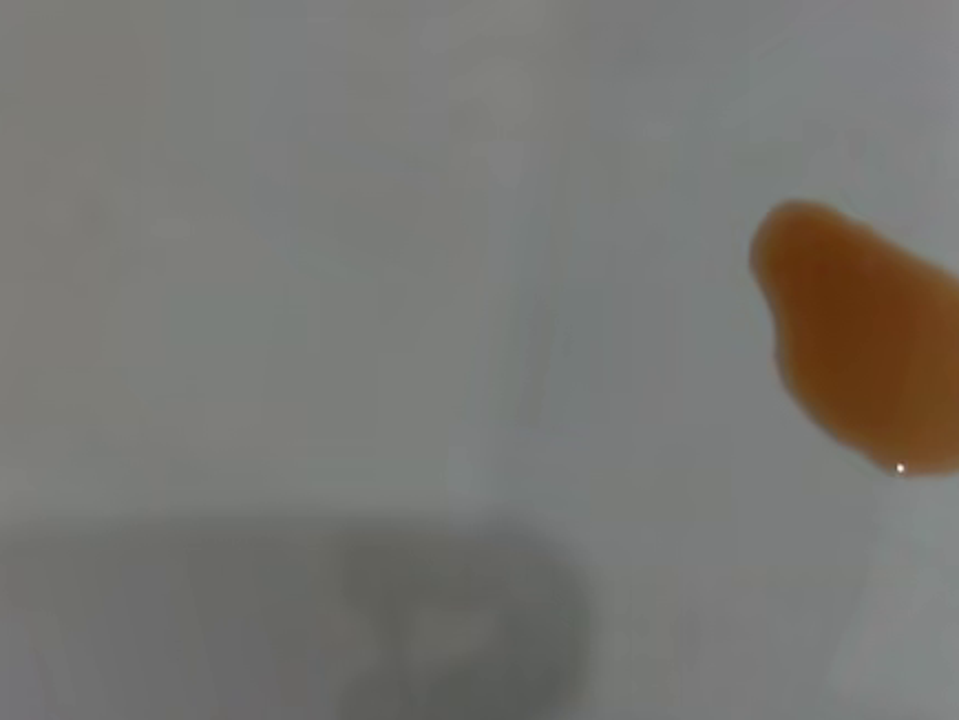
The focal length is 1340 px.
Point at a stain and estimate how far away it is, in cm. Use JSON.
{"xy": [880, 341], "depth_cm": 21.7}
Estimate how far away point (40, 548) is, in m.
0.23
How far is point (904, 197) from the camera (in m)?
0.22
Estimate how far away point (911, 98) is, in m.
0.22
